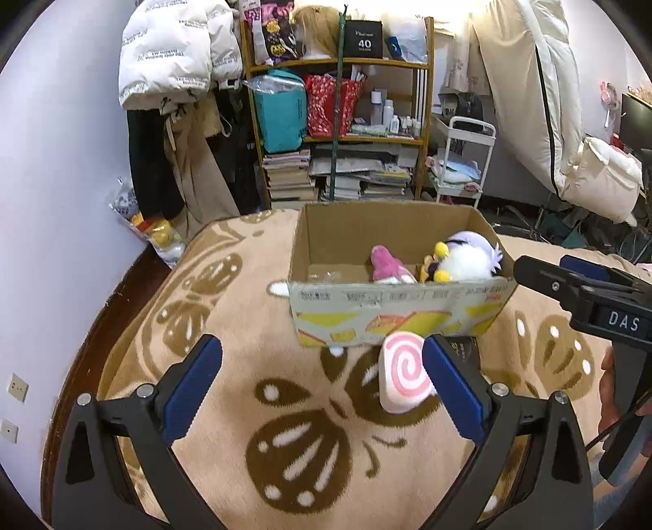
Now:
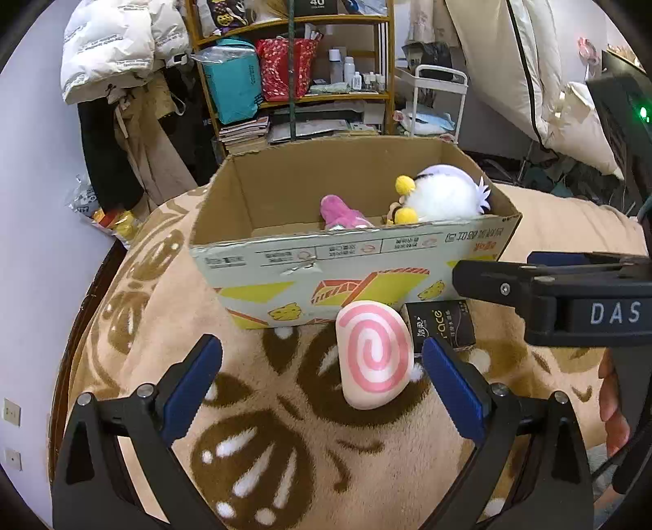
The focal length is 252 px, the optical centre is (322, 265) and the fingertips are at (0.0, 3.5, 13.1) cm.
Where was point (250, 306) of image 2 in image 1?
[318, 329]
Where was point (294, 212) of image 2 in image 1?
[347, 255]
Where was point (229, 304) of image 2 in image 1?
[303, 326]
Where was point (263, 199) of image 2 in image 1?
[324, 242]
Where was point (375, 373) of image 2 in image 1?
[409, 383]
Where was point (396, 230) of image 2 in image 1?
[435, 286]
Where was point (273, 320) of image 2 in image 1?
[331, 340]
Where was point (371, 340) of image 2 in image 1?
[408, 360]
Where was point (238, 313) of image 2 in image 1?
[307, 334]
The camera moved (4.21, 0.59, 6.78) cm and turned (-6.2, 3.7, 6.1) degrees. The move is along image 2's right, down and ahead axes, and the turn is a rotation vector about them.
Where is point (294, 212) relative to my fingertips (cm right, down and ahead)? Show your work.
In image 1: (347, 255)
Lens distortion: small
With the camera's turn undone = (347, 255) rotated by (6.2, -3.7, -6.1) degrees = (328, 226)
Shift in x = 328 - 294 = 34 px
Pixels from centre = 328 - 322 = 6 px
Depth = (focal length · move right - pixels from centre · move ahead) / shift = (252 · 4.21 - 6 · 6.78) / 34 = (1060.92 - 40.68) / 34 = 1020.24 / 34 = 30.0 cm
Right of the camera ≈ -3.3 cm
Down from the camera ≈ -6.5 cm
Offset = (right, down, depth) - fingertips = (-3.3, -6.5, 30.0) - (0.0, 3.5, 13.1) = (-3.3, -10.0, 16.9) cm
Between the fingers? no
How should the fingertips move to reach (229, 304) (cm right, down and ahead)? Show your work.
In image 1: (303, 326)
Lens distortion: too large to triangulate
Depth ≈ 18.5 cm
Right of the camera ≈ -7.2 cm
Down from the camera ≈ 3.0 cm
Offset = (right, down, depth) - fingertips = (-7.2, 3.0, 18.5) - (0.0, 3.5, 13.1) = (-7.2, -0.5, 5.4) cm
Between the fingers? no
